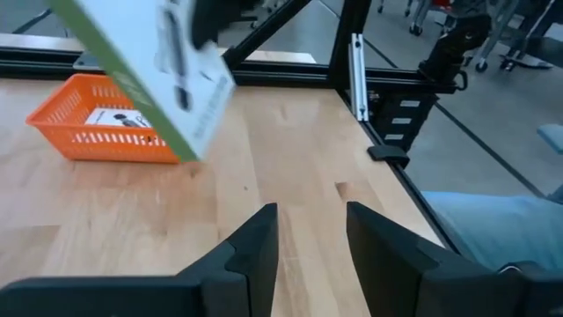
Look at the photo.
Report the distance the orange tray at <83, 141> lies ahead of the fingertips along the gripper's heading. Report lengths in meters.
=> 0.189 meters.
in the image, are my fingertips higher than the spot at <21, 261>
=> Yes.
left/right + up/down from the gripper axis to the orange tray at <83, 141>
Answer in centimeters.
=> 22.2 centimeters to the left; 2.6 centimeters down.
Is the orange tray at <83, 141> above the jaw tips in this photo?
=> Yes.
